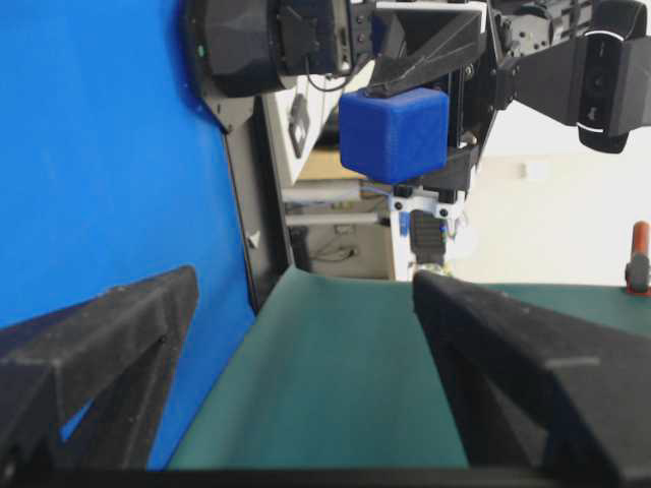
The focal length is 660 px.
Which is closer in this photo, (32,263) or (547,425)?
(547,425)

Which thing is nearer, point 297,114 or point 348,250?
point 297,114

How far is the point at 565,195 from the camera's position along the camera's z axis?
2.712m

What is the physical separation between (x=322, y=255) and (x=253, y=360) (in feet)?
7.447

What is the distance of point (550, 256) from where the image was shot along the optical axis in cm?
279.8

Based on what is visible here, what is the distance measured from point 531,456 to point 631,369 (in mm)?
37

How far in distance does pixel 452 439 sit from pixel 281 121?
657mm

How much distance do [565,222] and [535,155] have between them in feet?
1.021

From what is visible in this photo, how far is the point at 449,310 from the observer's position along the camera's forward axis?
0.131 metres

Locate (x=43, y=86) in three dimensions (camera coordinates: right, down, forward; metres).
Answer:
(-0.207, -0.124, 0.491)

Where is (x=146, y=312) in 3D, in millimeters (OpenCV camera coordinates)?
(-32, 11, 121)

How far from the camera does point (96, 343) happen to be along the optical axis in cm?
10.0

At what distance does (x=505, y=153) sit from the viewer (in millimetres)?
2704

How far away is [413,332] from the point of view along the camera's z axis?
0.862 meters

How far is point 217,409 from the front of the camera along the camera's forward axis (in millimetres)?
744

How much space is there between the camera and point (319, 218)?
2.505 metres

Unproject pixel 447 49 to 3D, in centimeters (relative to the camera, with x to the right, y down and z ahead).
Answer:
(6.3, -10.3, 33.4)

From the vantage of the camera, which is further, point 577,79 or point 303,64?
point 303,64

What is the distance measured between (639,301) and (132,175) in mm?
654

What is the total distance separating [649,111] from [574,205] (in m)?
2.473

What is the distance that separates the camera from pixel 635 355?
90 millimetres

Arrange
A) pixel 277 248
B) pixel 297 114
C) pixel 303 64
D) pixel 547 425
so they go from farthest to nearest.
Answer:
pixel 297 114 > pixel 277 248 > pixel 303 64 > pixel 547 425

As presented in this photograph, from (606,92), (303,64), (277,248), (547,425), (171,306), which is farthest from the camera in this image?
(277,248)
